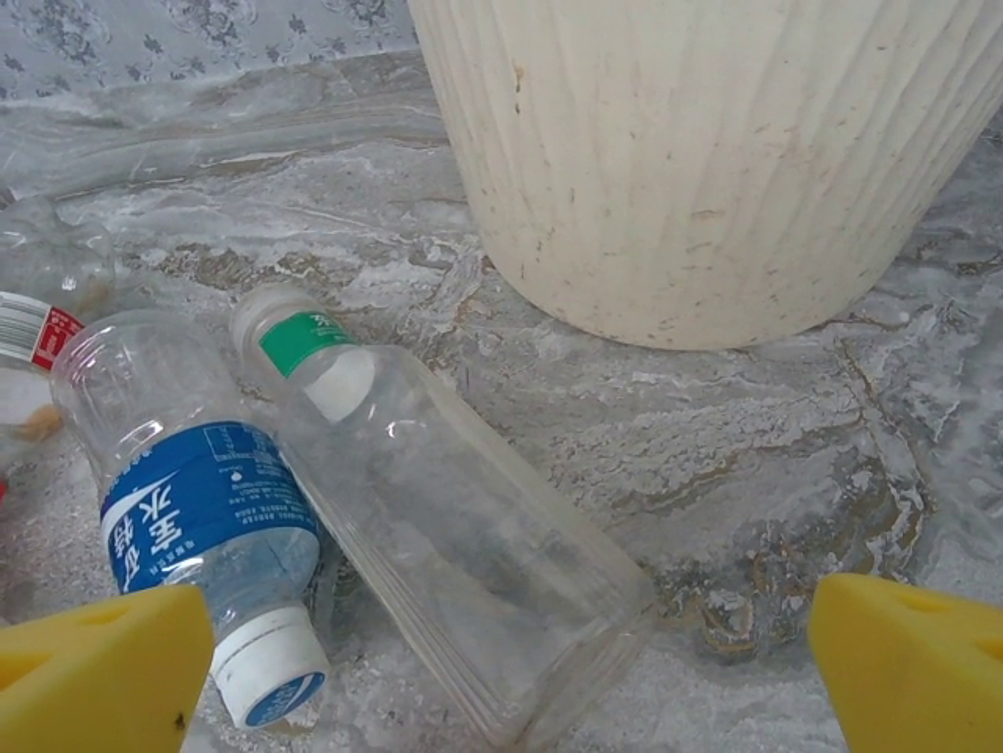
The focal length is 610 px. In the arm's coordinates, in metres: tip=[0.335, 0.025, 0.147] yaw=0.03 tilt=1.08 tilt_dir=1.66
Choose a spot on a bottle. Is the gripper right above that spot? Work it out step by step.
Bottle: pixel (513, 596)
Where the gripper would land: (546, 689)
Offset right in the picture ≈ -0.007 m
Offset up in the picture ≈ 0.024 m
Picture right, in the arm's axes = (cos(yaw), sin(yaw)) = (cos(0.03), sin(0.03)) = (1.000, 0.030)
Picture up, in the arm's axes = (-sin(yaw), cos(yaw)) = (-0.030, 1.000)
Move = offset right × picture right + offset up × picture up = -0.007 × (1.000, 0.030) + 0.024 × (-0.030, 1.000) = (-0.008, 0.024) m
New position = tip + move = (0.335, 0.025) + (-0.008, 0.024) = (0.327, 0.049) m
Distance to move = √((-0.008)² + 0.024²) = 0.025 m
Lined up (within 0.02 m)? 0.025 ≥ 0.02, so no
